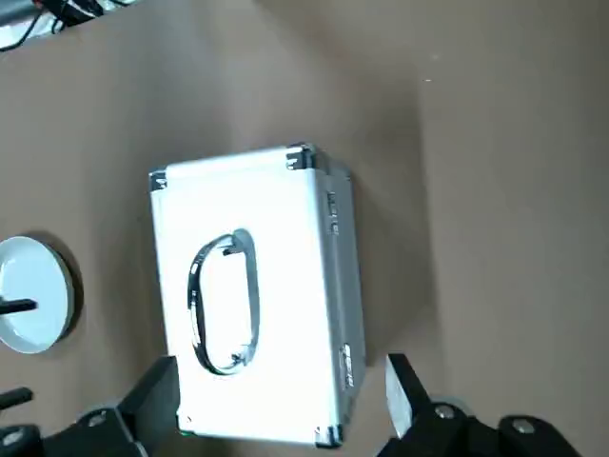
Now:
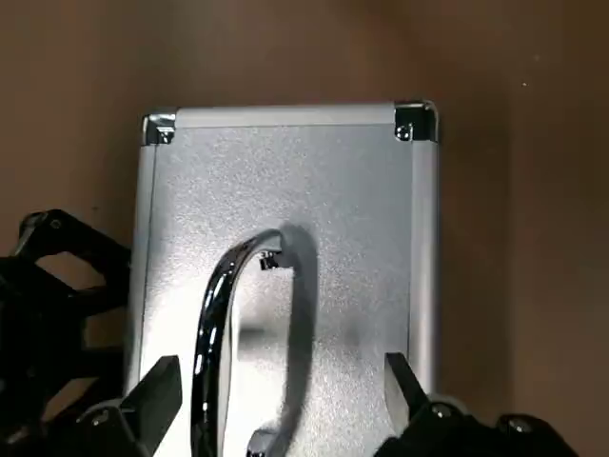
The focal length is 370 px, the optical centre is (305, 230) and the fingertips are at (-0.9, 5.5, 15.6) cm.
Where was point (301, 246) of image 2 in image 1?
[245, 240]
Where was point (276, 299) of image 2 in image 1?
[236, 271]
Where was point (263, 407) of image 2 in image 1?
[239, 331]
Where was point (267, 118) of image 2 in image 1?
[216, 165]
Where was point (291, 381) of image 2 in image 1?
[252, 315]
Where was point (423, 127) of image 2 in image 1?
[303, 160]
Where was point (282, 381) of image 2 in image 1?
[247, 315]
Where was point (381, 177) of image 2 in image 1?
[283, 194]
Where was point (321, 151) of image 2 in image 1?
[247, 183]
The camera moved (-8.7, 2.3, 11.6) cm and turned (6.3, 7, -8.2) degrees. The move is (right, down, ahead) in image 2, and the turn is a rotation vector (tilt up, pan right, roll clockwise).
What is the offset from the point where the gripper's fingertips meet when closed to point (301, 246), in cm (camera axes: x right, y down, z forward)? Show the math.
Match in image 1: (245, 240)
Lens distortion: small
Corrected for the turn = (245, 240) rotated by (-6.3, -7, 8.2) degrees = (193, 269)
Disparity in x = 193 - 301 = -108 px
Pixels from centre = 193 - 305 = -112 px
Depth = (focal length * move right - pixels from centre * move ahead) / disparity = (370 * (-8.7) - (-112) * 11.6) / (-108) = (-3219 - (-1299.2)) / (-108) = -1919.8 / (-108) = 17.8 cm
Right of the camera = (x - centre x) * depth / focal length = (301 - 305) * 17.8 / 370 = -0.2 cm
Down from the camera = (y - centre y) * depth / focal length = (246 - 230) * 17.8 / 370 = 0.8 cm
Offset = (right, down, depth) - fingertips = (-0.2, 0.8, 17.8) - (-0.9, 5.5, 15.6) = (0.7, -4.7, 2.2) cm
Between the fingers? no
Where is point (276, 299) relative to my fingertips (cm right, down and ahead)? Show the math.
Match in image 1: (236, 271)
Lens distortion: small
Corrected for the turn = (236, 271) rotated by (-6.3, -7, 8.2) degrees = (178, 301)
Disparity in x = 178 - 276 = -98 px
Pixels from centre = 178 - 305 = -127 px
Depth = (focal length * move right - pixels from centre * move ahead) / disparity = (370 * (-8.7) - (-127) * 11.6) / (-98) = (-3219 - (-1473.2)) / (-98) = -1745.8 / (-98) = 17.8 cm
Right of the camera = (x - centre x) * depth / focal length = (276 - 305) * 17.8 / 370 = -1.4 cm
Down from the camera = (y - centre y) * depth / focal length = (299 - 230) * 17.8 / 370 = 3.3 cm
Offset = (right, down, depth) - fingertips = (-1.4, 3.3, 17.8) - (-0.9, 5.5, 15.6) = (-0.5, -2.2, 2.2) cm
Between the fingers? no
